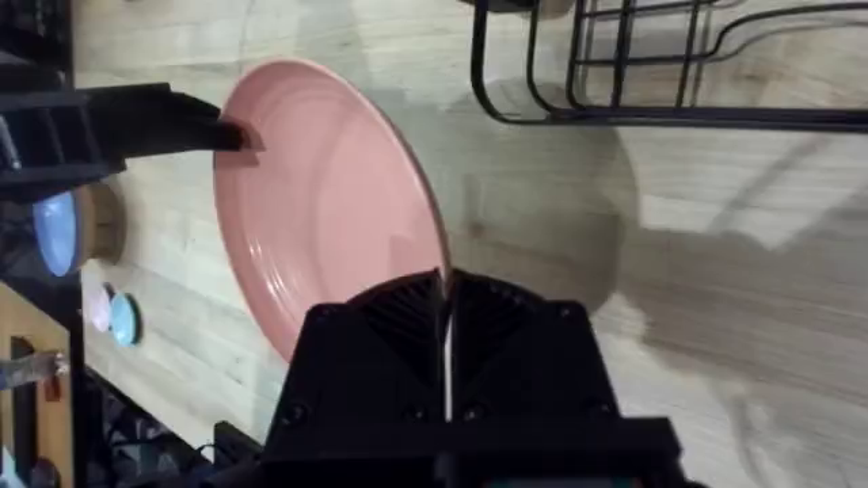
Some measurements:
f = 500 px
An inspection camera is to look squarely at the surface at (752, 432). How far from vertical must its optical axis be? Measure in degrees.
0
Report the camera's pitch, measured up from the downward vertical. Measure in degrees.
37
